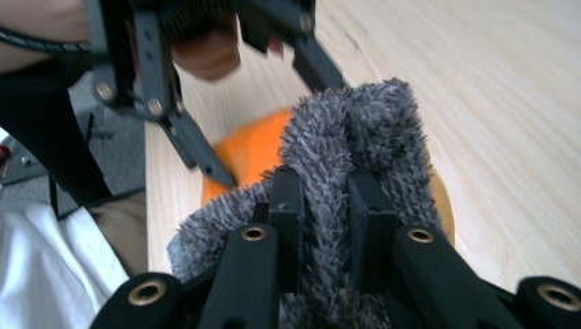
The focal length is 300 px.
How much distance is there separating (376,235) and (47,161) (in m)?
0.507

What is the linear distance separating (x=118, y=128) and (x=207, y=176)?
1.366 meters

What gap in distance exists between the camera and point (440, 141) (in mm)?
272

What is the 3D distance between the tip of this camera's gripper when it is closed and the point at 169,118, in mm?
71

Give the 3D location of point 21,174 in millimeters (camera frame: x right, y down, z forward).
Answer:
(-1048, 40, 1152)

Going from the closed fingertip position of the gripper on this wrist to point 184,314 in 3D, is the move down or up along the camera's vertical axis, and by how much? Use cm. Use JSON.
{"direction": "down", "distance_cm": 2.4}

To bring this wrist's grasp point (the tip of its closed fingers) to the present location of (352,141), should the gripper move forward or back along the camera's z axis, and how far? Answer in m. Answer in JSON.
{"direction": "back", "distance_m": 0.035}

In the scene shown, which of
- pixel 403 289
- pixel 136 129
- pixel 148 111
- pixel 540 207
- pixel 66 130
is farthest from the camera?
pixel 136 129

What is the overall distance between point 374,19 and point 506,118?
21.6 centimetres

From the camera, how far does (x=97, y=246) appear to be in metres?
0.315

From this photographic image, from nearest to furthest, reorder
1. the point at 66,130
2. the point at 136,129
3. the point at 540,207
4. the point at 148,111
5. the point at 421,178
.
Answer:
1. the point at 421,178
2. the point at 148,111
3. the point at 540,207
4. the point at 66,130
5. the point at 136,129

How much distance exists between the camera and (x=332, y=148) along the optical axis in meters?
0.076

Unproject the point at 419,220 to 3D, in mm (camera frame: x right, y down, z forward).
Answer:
(37, 16, 85)

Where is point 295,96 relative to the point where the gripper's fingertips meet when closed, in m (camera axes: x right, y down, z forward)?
(-0.003, -0.081, 0.213)

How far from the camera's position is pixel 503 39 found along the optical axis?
0.356 meters

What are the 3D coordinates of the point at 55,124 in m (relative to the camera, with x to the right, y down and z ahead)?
(-0.299, -0.051, 0.377)

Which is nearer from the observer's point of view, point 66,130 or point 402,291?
point 402,291

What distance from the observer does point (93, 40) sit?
130 mm

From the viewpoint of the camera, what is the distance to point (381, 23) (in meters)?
0.397

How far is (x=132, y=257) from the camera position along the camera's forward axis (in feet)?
1.032

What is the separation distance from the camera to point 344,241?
7.7 cm

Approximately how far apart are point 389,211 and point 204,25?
0.141 m

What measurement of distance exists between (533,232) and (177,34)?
0.271 meters

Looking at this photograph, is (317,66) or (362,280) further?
(317,66)

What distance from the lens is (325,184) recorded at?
0.077 m

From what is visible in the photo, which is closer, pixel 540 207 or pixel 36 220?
pixel 540 207

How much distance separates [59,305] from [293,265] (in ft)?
0.977
